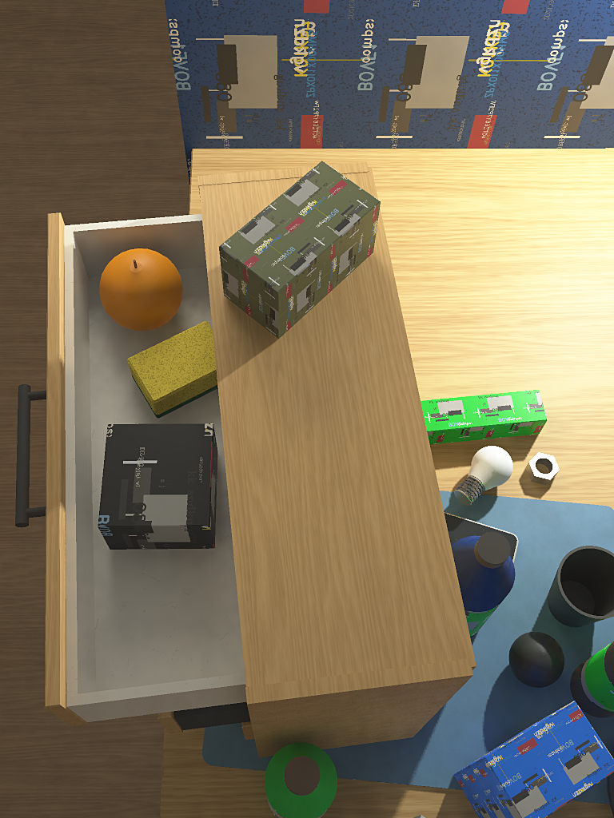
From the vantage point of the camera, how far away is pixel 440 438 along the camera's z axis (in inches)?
42.42

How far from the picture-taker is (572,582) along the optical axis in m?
1.01

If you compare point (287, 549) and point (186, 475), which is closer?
point (287, 549)

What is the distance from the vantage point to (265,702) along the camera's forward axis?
62.5cm

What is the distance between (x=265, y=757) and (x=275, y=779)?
151 millimetres

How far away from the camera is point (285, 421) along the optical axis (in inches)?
28.50

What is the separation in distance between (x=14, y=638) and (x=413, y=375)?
1.43m

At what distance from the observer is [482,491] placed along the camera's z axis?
1.03 metres

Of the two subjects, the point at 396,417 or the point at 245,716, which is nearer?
the point at 396,417

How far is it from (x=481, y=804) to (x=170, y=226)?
632 millimetres

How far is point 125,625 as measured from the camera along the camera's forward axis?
0.75m

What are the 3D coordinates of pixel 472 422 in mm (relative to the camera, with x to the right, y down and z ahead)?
(197, 16, 1064)

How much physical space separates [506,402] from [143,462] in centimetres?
50.1

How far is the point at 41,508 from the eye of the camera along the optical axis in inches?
29.30

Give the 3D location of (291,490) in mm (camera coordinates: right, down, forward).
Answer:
(-12, 63, 697)

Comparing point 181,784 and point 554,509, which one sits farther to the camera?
point 554,509

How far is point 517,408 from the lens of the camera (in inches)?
42.27
